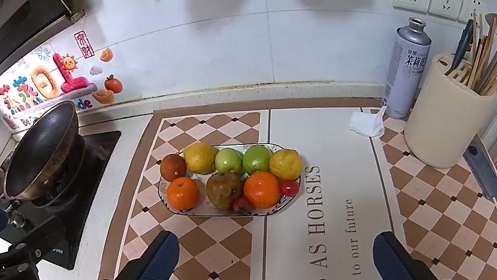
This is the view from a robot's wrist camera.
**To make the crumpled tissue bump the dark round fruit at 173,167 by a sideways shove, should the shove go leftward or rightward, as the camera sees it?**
leftward

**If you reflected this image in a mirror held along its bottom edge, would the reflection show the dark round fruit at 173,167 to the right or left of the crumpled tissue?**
left

